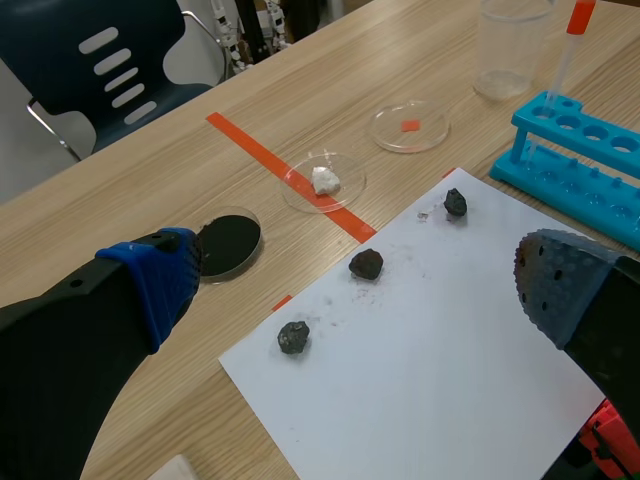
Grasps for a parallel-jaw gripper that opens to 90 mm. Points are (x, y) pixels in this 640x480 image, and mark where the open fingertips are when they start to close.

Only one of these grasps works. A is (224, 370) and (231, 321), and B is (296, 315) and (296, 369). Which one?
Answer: B

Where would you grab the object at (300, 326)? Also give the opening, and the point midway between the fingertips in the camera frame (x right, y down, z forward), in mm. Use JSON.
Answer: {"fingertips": [[268, 356], [322, 326]], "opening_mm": 48, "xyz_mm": [-22, 75, 312]}

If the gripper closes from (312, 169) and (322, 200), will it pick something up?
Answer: Yes

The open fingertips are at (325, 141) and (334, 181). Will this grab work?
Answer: No

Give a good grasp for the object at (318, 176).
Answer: [[304, 186], [347, 177]]

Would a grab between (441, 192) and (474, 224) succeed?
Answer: Yes

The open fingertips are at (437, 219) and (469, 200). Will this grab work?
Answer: Yes

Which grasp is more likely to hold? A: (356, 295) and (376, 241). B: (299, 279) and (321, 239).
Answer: A

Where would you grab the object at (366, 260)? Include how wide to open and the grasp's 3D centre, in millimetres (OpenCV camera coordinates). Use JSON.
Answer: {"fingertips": [[337, 270], [394, 263]], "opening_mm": 50, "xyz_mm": [37, 17, 345]}

